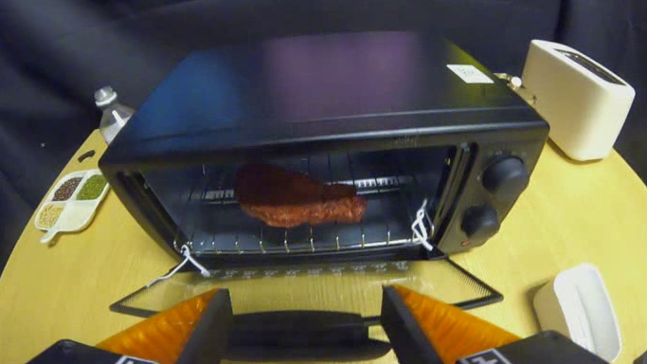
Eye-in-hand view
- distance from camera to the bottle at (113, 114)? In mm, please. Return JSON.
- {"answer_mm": 314}
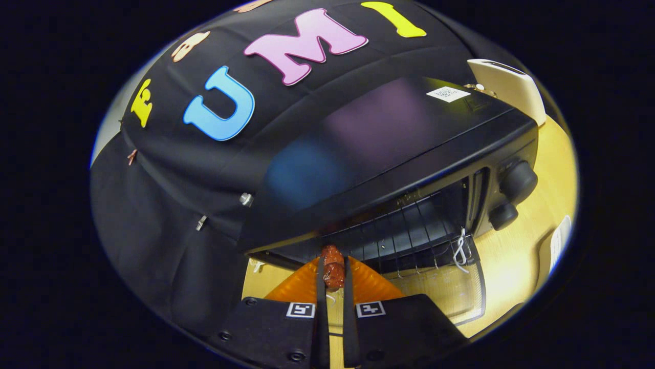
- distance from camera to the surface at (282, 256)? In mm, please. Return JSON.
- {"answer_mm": 216}
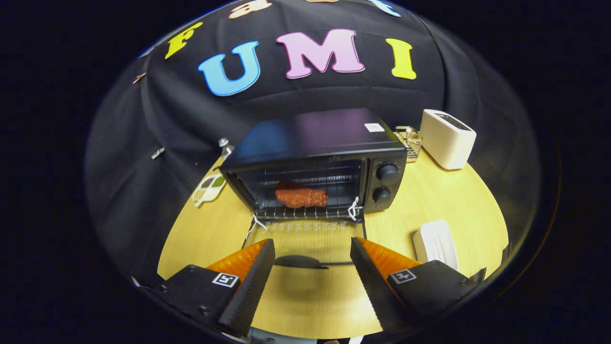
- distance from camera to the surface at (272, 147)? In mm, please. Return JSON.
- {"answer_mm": 271}
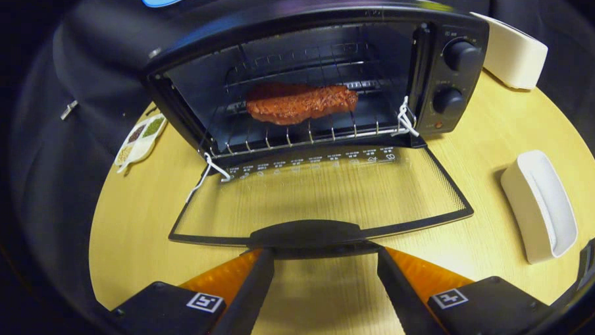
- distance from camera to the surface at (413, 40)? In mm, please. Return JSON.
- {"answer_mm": 134}
